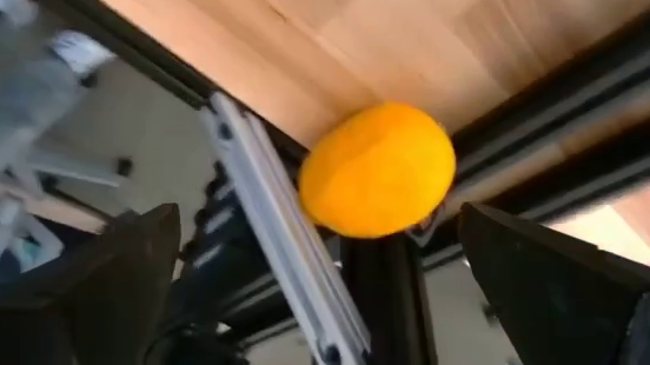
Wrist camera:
- Is the dark frame rail seen at column 566, row 118 on the gripper's right or left side?
= right
- How far vertically does the dark frame rail seen at column 566, row 118 sit from the gripper's forward line, in the gripper's own frame? [inches]
= 0.4 up
- Tell me how much farther the gripper must advance to line up with the dark frame rail seen at column 566, row 118. [inches] Just the number.
= 2.8
- How far to the left or right of where the gripper is pointing is the orange fruit seen at column 378, row 171? [inches]
= 1.2 to the right
